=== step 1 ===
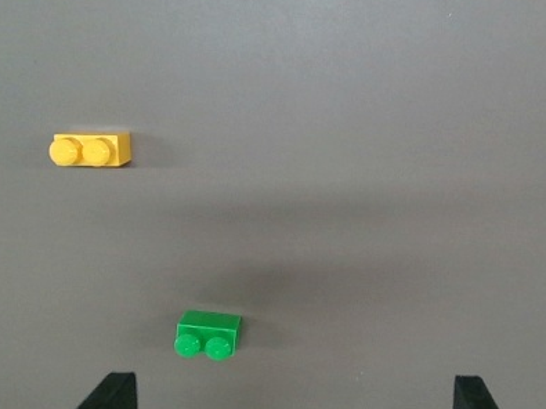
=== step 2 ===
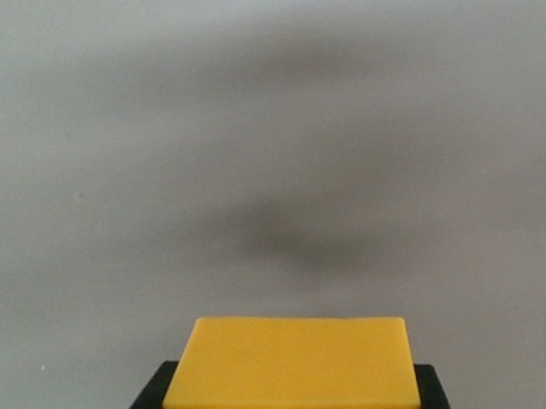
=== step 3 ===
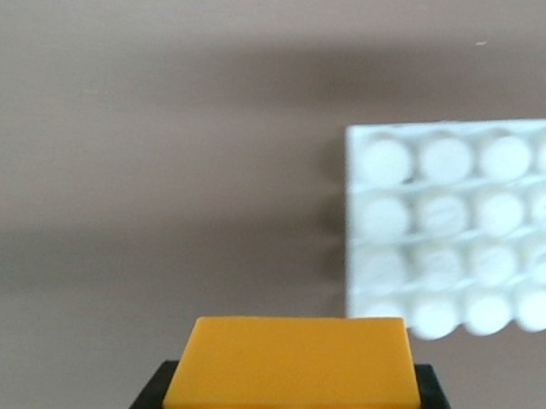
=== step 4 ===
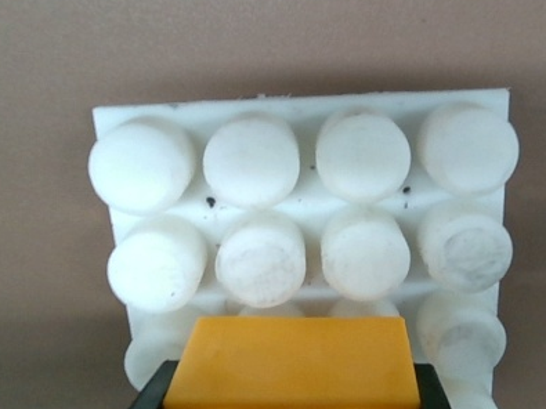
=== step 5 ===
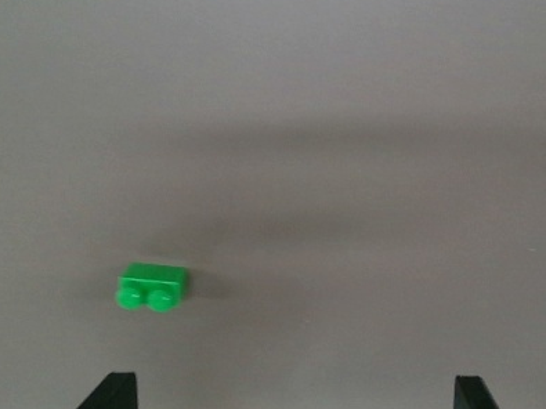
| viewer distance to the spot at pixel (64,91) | 567mm |
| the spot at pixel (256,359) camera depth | 667mm |
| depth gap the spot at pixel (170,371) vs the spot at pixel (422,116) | 126mm |
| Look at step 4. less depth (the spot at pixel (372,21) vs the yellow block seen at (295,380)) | the yellow block seen at (295,380) |
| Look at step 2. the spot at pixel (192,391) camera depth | 131mm |
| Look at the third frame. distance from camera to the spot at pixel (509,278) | 284mm |
